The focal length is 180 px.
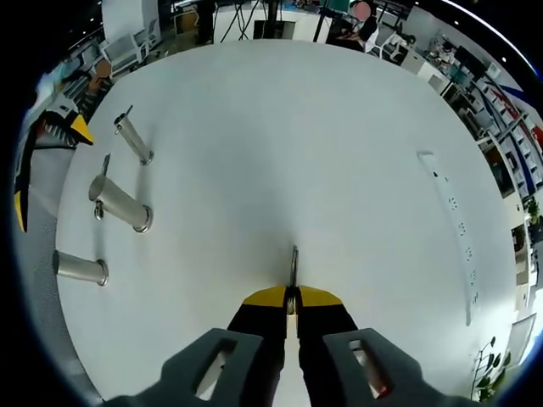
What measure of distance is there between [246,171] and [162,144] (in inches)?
4.13

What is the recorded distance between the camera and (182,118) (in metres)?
0.169

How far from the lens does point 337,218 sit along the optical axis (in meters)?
0.145

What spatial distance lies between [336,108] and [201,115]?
17.0 cm

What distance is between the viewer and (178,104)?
0.587 ft

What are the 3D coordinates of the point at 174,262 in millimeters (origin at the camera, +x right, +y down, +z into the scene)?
(-83, 42, 114)

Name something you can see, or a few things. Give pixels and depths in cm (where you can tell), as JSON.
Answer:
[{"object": "bare pin", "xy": [81, 267]}, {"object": "cotter pin", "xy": [294, 265], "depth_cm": 12.5}, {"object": "white power strip", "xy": [450, 213]}]

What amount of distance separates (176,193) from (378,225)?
18.2 cm

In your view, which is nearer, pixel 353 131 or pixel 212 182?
pixel 212 182

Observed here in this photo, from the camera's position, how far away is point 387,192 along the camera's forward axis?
0.164m

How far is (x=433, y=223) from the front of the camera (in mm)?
160

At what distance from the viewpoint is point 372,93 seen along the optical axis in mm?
250

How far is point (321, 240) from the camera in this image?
0.136 metres

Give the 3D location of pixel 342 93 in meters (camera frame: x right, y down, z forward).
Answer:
(0.091, -0.176, 0.227)

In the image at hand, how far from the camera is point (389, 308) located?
0.120 metres

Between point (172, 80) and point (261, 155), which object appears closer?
point (261, 155)

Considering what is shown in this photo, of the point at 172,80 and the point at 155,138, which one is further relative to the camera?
the point at 172,80

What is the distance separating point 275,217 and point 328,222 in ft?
0.143
